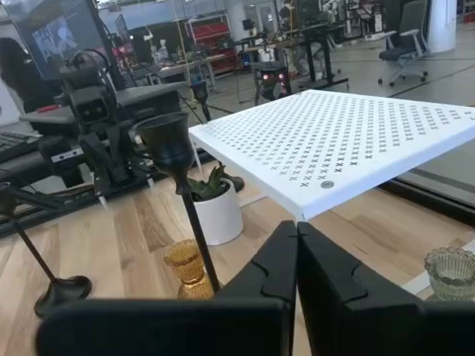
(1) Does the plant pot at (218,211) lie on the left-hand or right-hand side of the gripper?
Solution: Left, as far as I can tell.
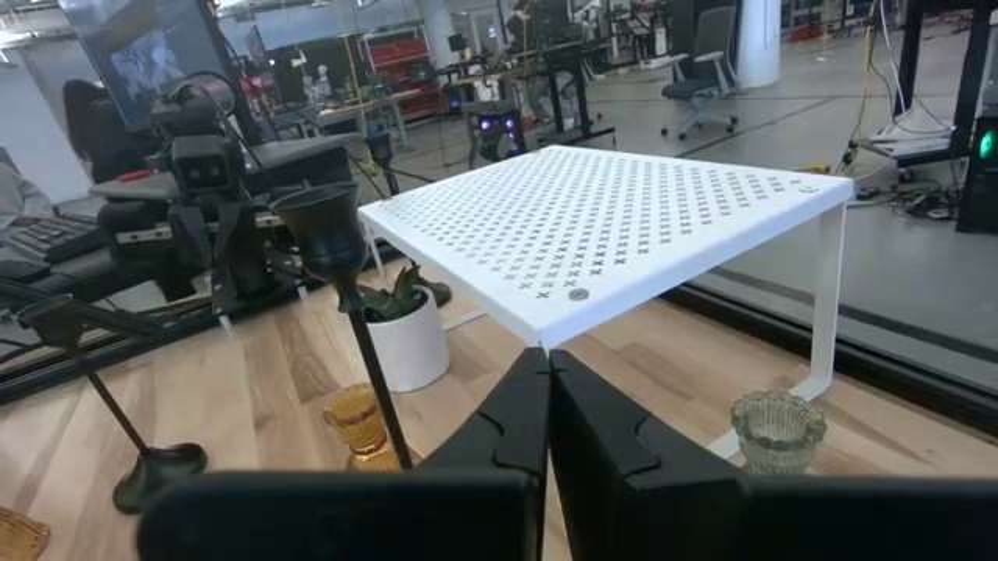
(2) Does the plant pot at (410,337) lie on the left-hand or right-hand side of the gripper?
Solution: Left, as far as I can tell.
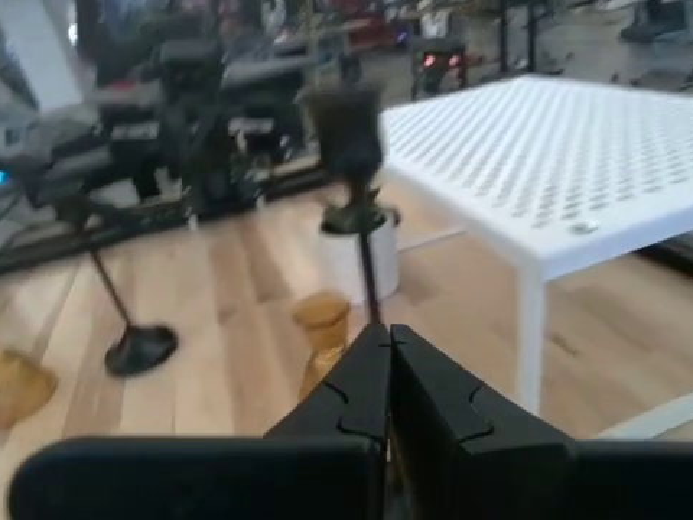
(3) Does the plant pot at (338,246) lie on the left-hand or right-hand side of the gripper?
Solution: Left, as far as I can tell.
